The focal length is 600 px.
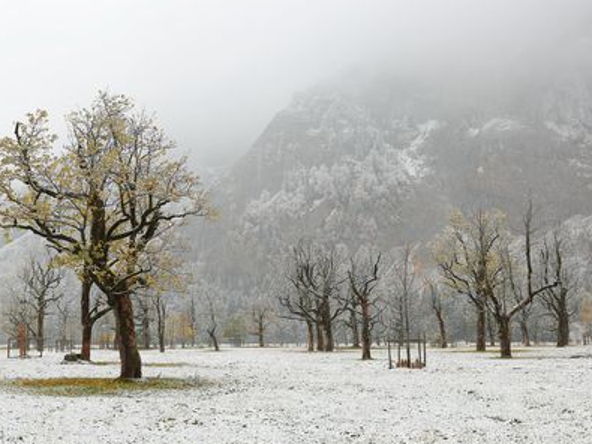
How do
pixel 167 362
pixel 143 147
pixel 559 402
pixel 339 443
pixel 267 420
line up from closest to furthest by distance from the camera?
pixel 339 443, pixel 267 420, pixel 559 402, pixel 143 147, pixel 167 362

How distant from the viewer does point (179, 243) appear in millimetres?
44521

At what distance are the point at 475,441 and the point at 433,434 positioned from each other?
1.29 meters

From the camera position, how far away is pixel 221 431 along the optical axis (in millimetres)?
17709

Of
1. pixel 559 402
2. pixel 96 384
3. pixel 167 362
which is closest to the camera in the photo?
pixel 559 402

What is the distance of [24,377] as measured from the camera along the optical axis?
35.2 metres

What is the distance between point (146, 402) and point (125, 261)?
939 cm

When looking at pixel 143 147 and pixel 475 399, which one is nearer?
pixel 475 399

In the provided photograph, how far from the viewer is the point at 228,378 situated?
34992 mm

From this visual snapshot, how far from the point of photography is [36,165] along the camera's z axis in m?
30.3

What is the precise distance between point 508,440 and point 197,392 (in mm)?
14729

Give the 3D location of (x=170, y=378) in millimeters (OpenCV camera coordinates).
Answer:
(-7421, 9222, 34355)

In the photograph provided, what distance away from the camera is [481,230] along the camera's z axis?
242ft

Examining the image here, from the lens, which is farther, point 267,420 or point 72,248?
point 72,248

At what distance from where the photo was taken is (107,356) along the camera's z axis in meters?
67.0

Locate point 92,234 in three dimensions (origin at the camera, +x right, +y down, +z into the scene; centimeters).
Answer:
(-1153, 71, 3273)

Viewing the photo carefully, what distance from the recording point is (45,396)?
81.3 feet

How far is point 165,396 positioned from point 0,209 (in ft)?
45.8

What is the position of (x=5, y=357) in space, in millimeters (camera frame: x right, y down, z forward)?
(-30693, 14327, 60074)

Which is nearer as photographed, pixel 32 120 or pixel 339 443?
pixel 339 443

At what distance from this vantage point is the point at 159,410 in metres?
21.3

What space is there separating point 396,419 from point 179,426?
718 centimetres

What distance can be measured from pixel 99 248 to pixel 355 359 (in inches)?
1331
